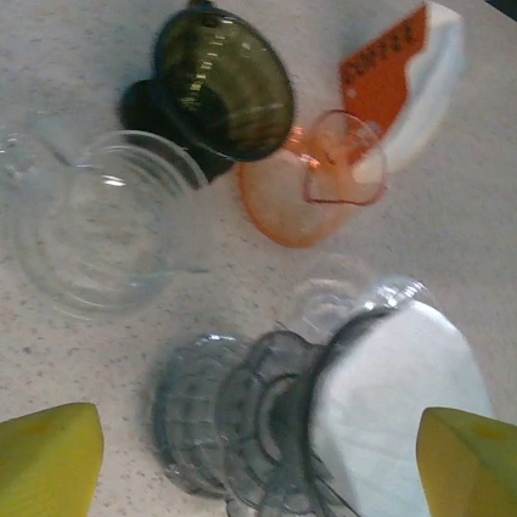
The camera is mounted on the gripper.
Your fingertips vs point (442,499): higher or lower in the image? In the image, the fingertips appear higher than point (442,499).
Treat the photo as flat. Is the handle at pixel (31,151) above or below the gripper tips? In the photo, the handle at pixel (31,151) is above the gripper tips.
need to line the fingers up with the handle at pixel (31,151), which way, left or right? Easy: left.
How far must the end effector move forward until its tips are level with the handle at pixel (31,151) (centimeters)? 23.4 cm.
